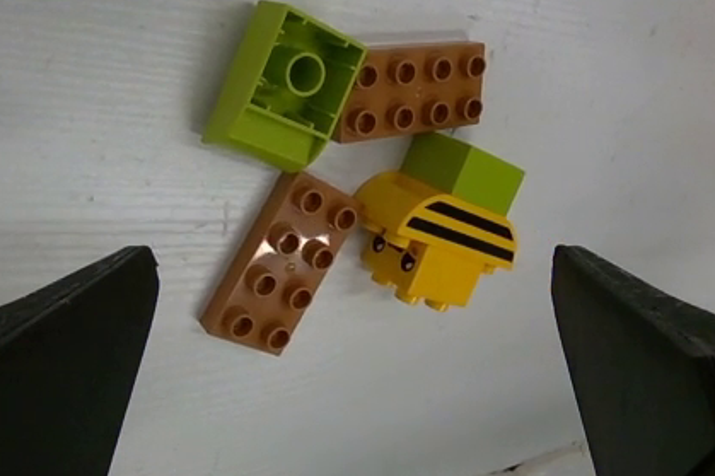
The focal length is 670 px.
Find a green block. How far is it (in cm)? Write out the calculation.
Position in the image: (289, 84)
Endpoints: (258, 157), (315, 20)
Span in the image = sqrt((315 - 258)**2 + (157 - 20)**2) = 148 px
Real span ~ 4.5 cm
Depth = focal length * real span / span in the image = 670 * 4.5 / 148 = 20.4 cm
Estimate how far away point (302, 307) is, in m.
0.236
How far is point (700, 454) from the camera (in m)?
0.082
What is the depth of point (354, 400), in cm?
28.2
